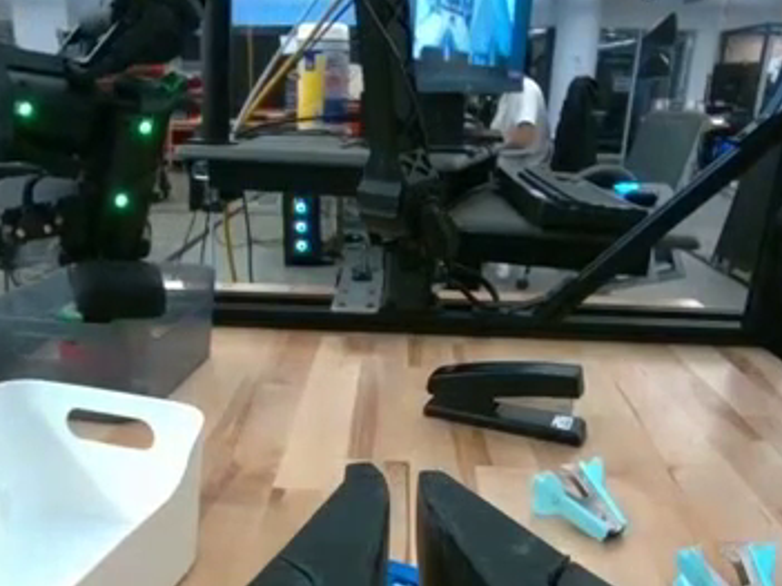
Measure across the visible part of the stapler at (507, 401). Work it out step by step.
Actual size ≈ 5.3 cm
Endpoints: (503, 430), (514, 361)
Size in pixels = √((514 - 503)² + (430 - 361)²) = 70 px
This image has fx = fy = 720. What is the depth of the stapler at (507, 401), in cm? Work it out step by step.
Distance from the camera = focal length · actual size / size in pixels = 720 · 5.3 / 70 = 54.5 cm
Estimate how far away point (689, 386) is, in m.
0.620
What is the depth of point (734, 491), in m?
0.473
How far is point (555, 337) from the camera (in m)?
0.734
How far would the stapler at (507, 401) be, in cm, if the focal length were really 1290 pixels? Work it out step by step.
Distance from the camera = focal length · actual size / size in pixels = 1290 · 5.3 / 70 = 97.7 cm
